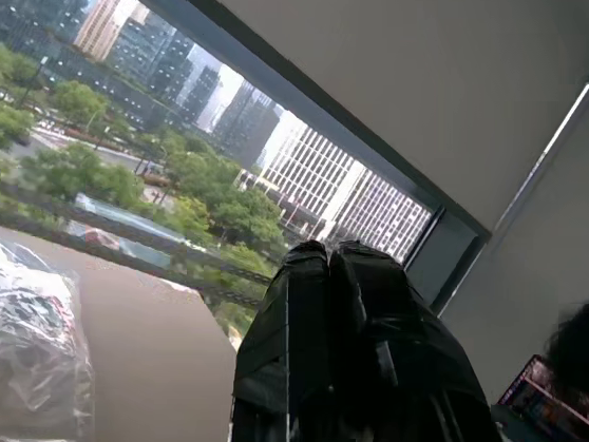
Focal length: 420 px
Of pixel <41, 12> and pixel <78, 155>, the lower depth value goes to pixel <41, 12>.
The front-to-back separation from pixel <0, 7> back to pixel <255, 40> is 0.148 meters.
The distance from pixel <19, 417> to pixel <410, 254> is 1.159 meters.
Between pixel <78, 155> and pixel <255, 40>, the distance is 0.385 meters.
Pixel <410, 254> sits 1.271 meters from the camera.
When pixel <19, 417> and pixel <543, 437> are compared by distance to the camera, the closer is pixel <19, 417>.
The vector from pixel <543, 437> to pixel <0, 7> has a length of 1.271 meters.
